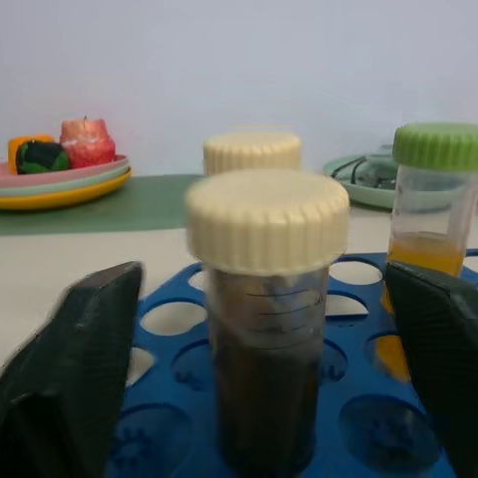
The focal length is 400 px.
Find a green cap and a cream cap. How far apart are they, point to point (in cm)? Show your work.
Green cap: pixel (440, 146), depth ≈ 12.4 cm
Cream cap: pixel (257, 221), depth ≈ 6.7 cm
Difference across the image ≈ 6.8 cm
Depth difference = 12.4 − 6.7 = 5.7 cm
Distance = √(difference across the image² + depth difference²) = √(6.8² + 5.7²) = 8.9 cm
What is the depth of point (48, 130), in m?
0.586
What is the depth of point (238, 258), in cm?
7.0
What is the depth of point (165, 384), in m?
0.122
